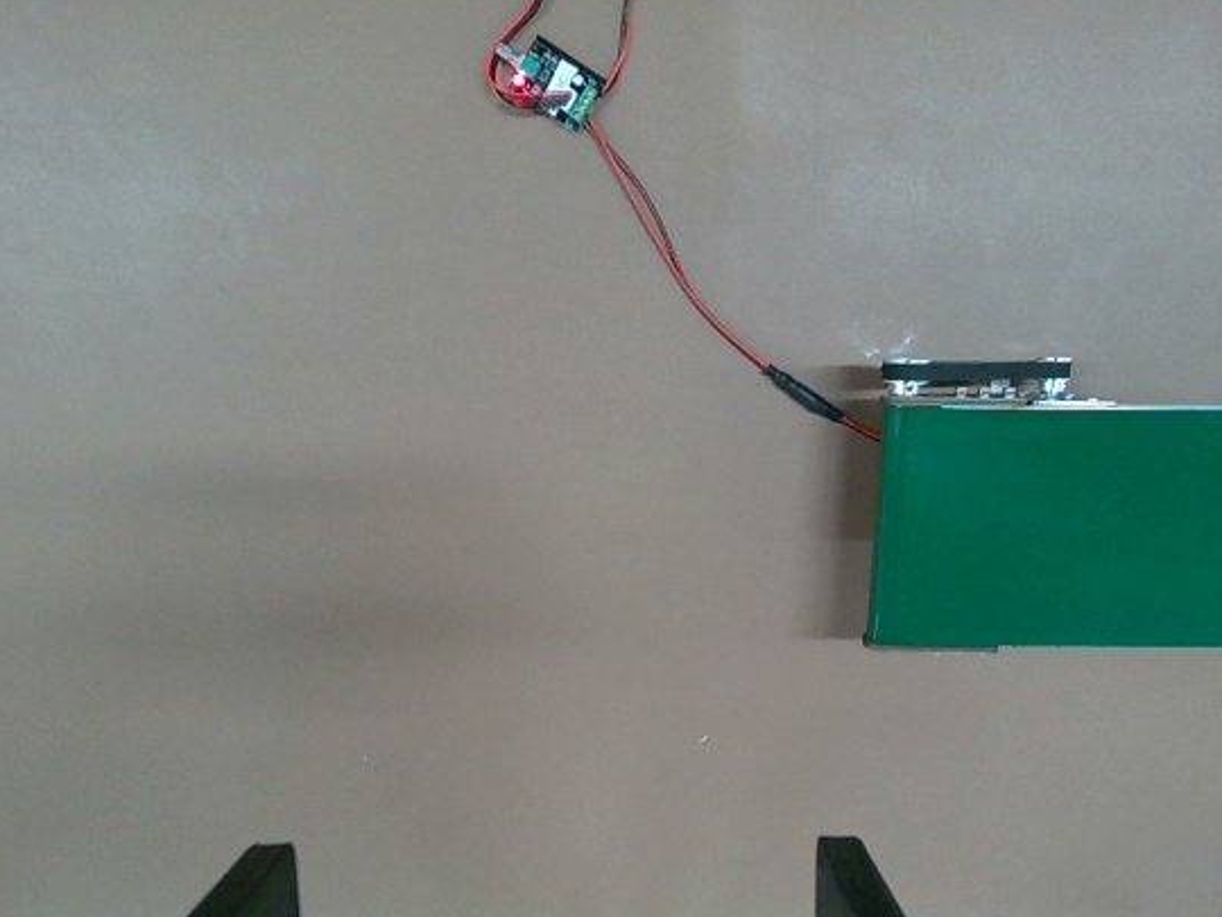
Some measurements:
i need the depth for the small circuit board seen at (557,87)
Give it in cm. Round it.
52 centimeters
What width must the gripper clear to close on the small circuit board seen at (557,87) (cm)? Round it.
4 centimeters
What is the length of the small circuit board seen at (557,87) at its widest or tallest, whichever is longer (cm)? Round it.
6 centimeters
